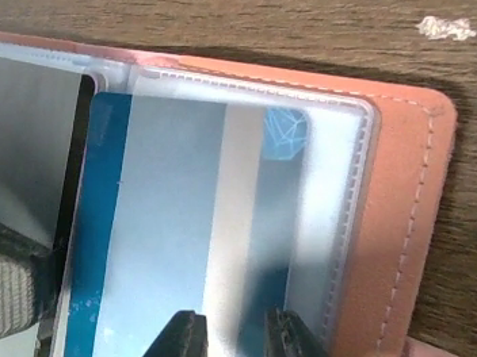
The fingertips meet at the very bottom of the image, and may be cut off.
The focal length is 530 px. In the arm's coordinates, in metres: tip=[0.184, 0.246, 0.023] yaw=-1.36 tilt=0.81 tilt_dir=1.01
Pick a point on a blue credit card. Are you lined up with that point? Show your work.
Blue credit card: at (186, 225)
Spot straight below the gripper: (250, 339)
Error right in the image ≈ -0.014 m
Error up in the image ≈ 0.021 m
Image right, in the arm's axes = (cos(yaw), sin(yaw)) = (cos(-1.36), sin(-1.36)) = (0.209, -0.978)
Image up, in the arm's axes = (-sin(yaw), cos(yaw)) = (0.978, 0.209)
Move = error right × image right + error up × image up = -0.014 × (0.209, -0.978) + 0.021 × (0.978, 0.209) = (0.018, 0.018) m
Goal = tip + move = (0.184, 0.246) + (0.018, 0.018) = (0.202, 0.264) m
Distance to move = √(0.018² + 0.018²) = 0.025 m
Lined up (within 0.02 m)? 0.025 ≥ 0.02, so no
